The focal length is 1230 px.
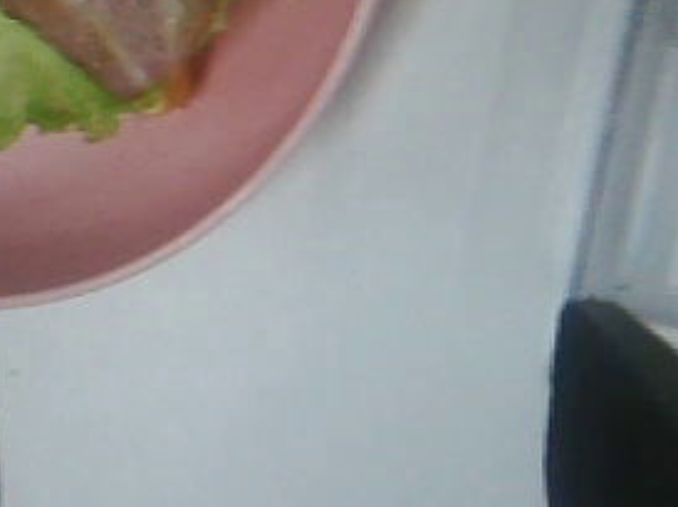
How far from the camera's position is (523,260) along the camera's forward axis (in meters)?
0.30

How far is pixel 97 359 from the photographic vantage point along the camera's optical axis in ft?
1.04

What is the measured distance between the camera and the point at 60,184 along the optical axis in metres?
0.30

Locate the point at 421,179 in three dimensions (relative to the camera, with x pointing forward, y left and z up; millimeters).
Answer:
(294, -20, 18)

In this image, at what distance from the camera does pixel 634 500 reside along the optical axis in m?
0.10

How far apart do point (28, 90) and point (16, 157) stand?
1.18 inches

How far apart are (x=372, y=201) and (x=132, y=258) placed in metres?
0.06

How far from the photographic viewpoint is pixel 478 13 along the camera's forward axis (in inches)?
11.08

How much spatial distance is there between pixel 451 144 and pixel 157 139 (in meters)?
0.07

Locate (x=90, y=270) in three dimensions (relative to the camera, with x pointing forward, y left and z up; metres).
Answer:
(0.281, 0.056, -0.004)

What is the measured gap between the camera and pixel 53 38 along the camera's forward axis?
26.4 centimetres

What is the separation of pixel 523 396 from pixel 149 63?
12.0 cm

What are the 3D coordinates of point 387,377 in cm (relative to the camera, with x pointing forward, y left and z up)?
(30.9, -1.1, -3.0)

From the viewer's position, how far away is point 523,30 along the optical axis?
0.923ft

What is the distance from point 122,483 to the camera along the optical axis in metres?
0.33

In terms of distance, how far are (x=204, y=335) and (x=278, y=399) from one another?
2.4 centimetres

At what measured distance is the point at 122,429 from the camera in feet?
1.06
